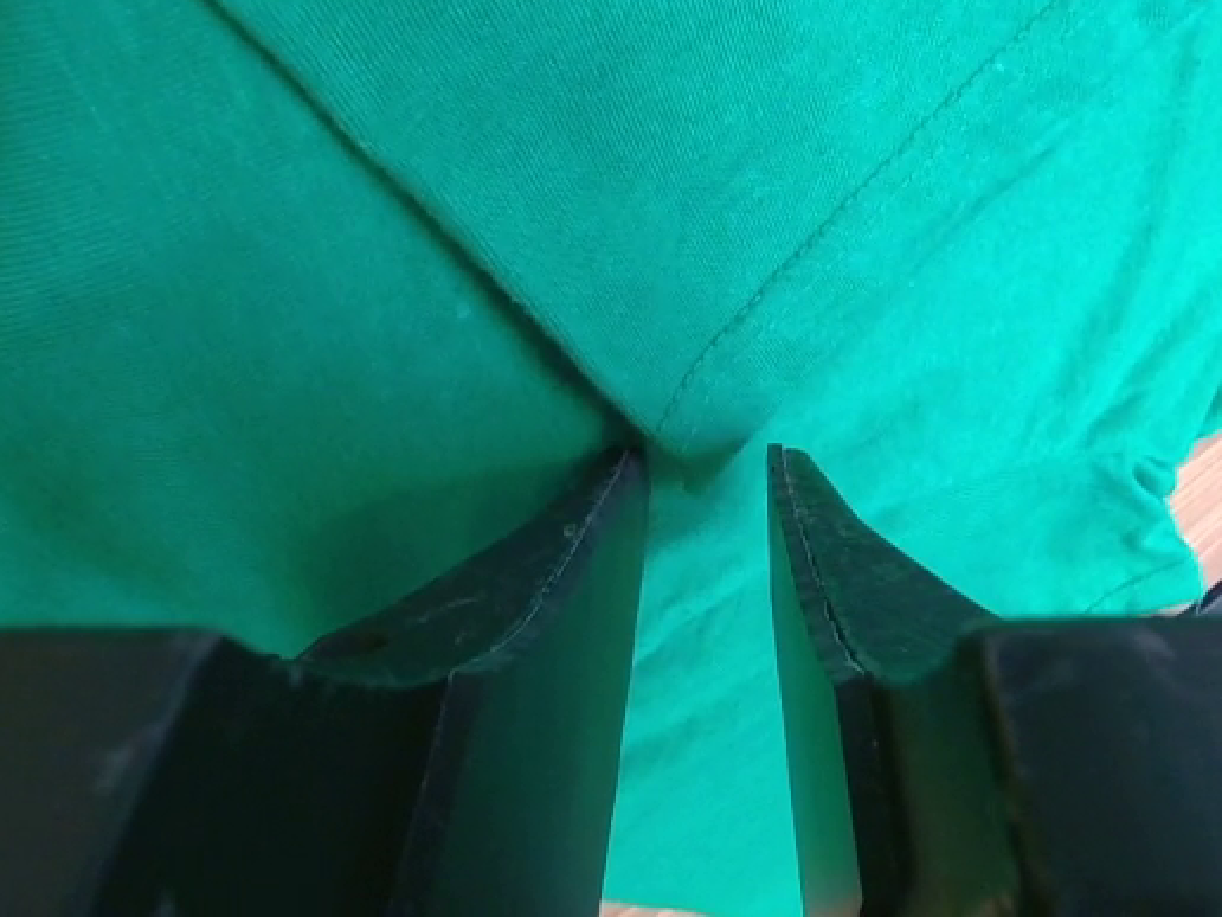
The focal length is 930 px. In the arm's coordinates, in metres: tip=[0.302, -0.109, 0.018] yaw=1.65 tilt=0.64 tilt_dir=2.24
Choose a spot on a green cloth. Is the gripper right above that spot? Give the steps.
Green cloth: at (941, 136)
Spot straight below the gripper: (696, 454)
Gap right in the picture ≈ 0.045 m
Gap up in the picture ≈ 0.046 m
Picture right, in the arm's axes = (cos(yaw), sin(yaw)) = (cos(1.65), sin(1.65)) = (-0.079, 0.997)
Picture up, in the arm's axes = (-sin(yaw), cos(yaw)) = (-0.997, -0.079)
Move = gap right × picture right + gap up × picture up = 0.045 × (-0.079, 0.997) + 0.046 × (-0.997, -0.079) = (-0.049, 0.041) m
New position = tip + move = (0.302, -0.109) + (-0.049, 0.041) = (0.253, -0.068) m
Distance to move = √((-0.049)² + 0.041²) = 0.064 m
Lined up (within 0.02 m)? 0.064 ≥ 0.02, so no
